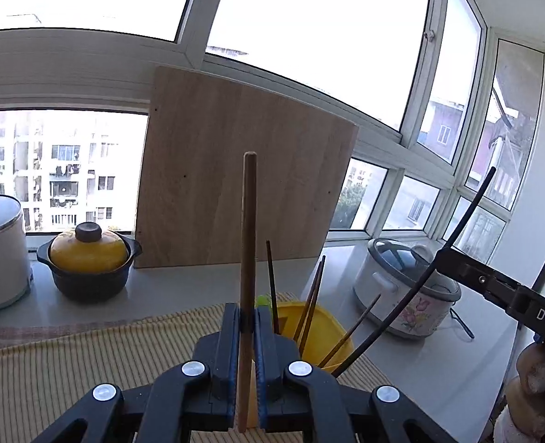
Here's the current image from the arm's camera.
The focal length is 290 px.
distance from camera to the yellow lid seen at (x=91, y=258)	39.6cm
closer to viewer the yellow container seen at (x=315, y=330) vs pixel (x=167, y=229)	The yellow container seen at (x=315, y=330)
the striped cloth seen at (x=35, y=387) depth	22.5cm
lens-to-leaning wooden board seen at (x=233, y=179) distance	60.8cm
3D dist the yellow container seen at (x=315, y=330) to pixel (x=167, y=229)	36.3cm
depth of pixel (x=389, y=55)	85.7cm
